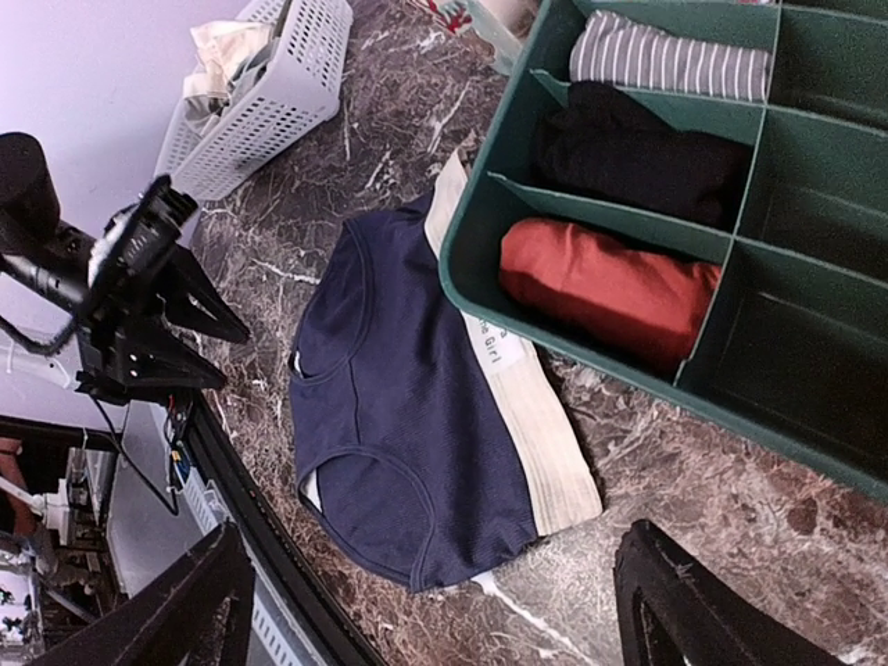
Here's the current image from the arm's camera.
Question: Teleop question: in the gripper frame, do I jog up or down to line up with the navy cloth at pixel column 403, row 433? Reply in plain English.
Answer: Move the gripper down.

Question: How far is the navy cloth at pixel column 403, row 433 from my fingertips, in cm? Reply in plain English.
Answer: 21.7 cm from the fingertips.

